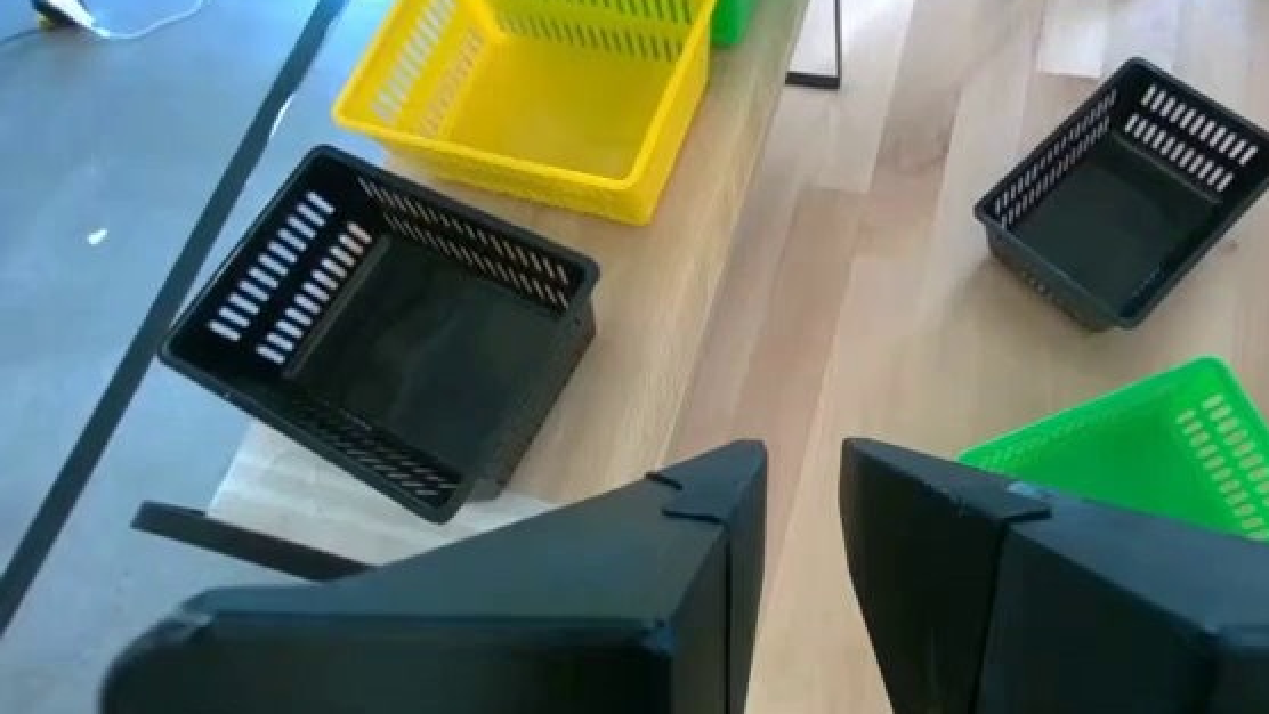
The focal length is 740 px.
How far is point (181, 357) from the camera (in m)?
0.30
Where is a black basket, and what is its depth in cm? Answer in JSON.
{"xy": [389, 322], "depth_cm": 35.2}
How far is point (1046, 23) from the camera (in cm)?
55.7
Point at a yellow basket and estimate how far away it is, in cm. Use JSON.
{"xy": [526, 83], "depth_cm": 38.9}
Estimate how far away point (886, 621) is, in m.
0.08
